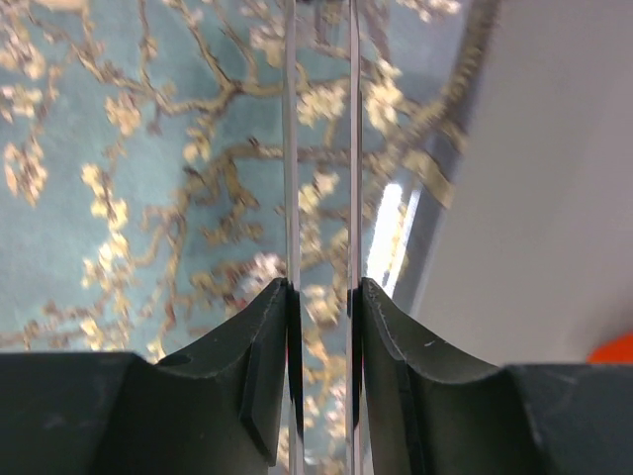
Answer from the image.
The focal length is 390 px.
**Estimate the real-world distance between point <605, 320> and point <170, 170>. Measure in millimetres.**
304mm.

**How much extra distance from the camera does point <587, 188> have compared with point <322, 21>? Measure in millimetres.**
47mm.

**Please determine how far apart point <523, 104> and point <82, 137> are. Measure in millimetres.**
238mm.

**Where along the depth axis is point <605, 320>, counting from the camera? Measure in millimetres.**
270mm.

